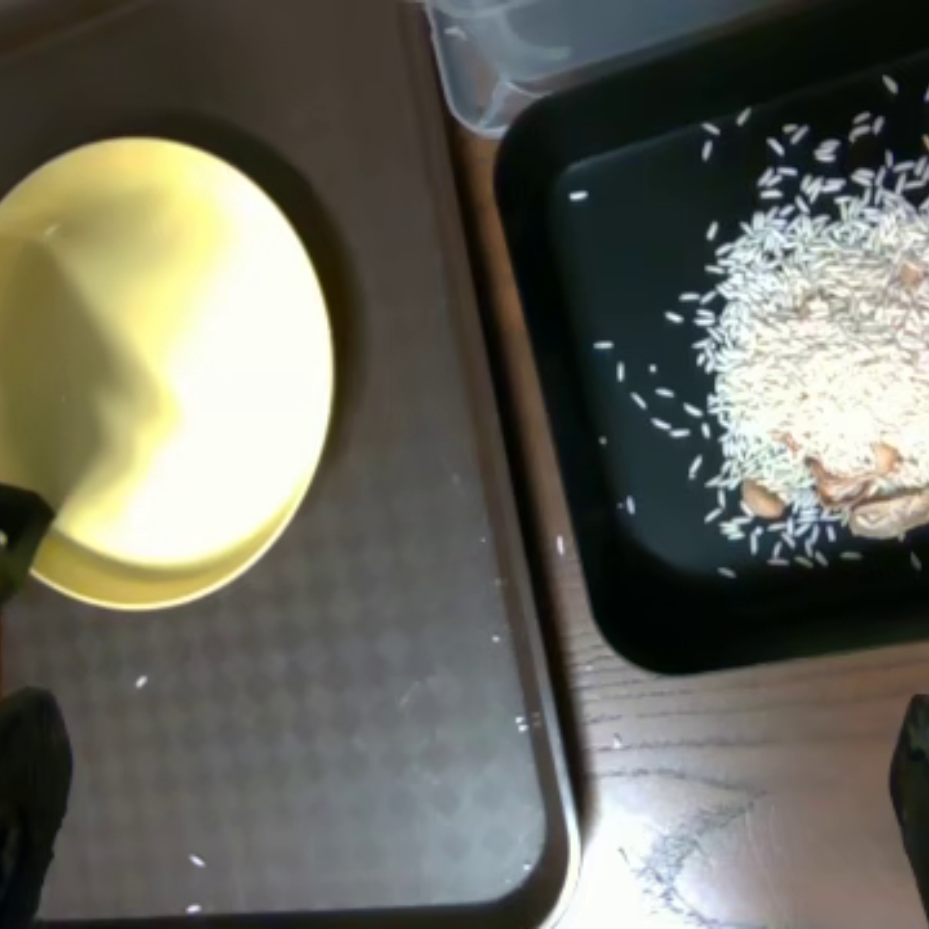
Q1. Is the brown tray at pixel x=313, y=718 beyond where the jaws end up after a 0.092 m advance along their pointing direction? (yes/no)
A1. yes

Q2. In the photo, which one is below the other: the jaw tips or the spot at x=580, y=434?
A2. the jaw tips

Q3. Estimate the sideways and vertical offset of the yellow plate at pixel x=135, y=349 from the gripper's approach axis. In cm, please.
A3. 14.2 cm left and 3.2 cm down

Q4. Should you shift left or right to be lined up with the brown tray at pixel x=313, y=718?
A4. left

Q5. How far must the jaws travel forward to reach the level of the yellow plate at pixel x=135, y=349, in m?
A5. 0.266 m

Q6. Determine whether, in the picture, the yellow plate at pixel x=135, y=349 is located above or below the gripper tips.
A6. above

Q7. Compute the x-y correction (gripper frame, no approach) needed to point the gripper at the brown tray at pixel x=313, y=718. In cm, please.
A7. 6.4 cm left and 16.2 cm down

